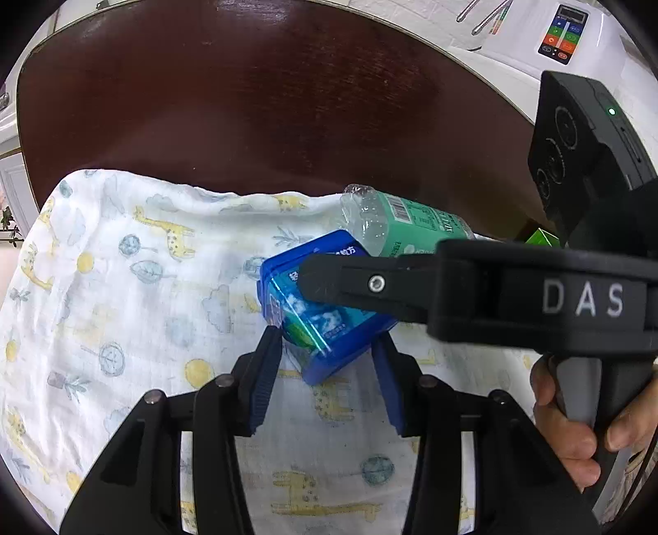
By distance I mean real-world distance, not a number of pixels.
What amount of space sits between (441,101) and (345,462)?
9.24 inches

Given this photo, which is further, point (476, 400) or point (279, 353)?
point (279, 353)

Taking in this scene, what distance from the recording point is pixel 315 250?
117 mm

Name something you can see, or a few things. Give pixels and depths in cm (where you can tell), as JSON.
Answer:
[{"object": "giraffe-print cloth", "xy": [136, 288], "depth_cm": 12.4}, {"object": "blue plastic gum box", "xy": [316, 317], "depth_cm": 9.8}, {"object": "white appliance", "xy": [564, 29]}, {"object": "dark brown table", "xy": [267, 103], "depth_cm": 12.9}, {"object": "green storage box", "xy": [540, 238], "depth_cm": 25.0}]

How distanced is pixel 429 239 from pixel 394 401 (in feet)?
0.355

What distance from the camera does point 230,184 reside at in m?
0.170

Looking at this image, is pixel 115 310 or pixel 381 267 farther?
pixel 115 310

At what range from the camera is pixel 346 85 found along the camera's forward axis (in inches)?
5.01

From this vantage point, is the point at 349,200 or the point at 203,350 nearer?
the point at 203,350

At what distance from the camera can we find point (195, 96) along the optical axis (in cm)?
11.3

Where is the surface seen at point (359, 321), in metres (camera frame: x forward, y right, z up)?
(0.100, 0.012, -0.021)

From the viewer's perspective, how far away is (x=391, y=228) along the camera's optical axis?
0.141 metres

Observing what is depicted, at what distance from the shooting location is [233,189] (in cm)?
17.3

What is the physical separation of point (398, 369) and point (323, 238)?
2.74 inches

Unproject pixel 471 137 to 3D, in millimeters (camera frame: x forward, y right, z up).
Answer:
(163, 116, 108)

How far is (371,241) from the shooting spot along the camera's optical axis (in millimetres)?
143

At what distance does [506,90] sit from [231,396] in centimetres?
25.9

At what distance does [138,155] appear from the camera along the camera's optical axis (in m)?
0.129
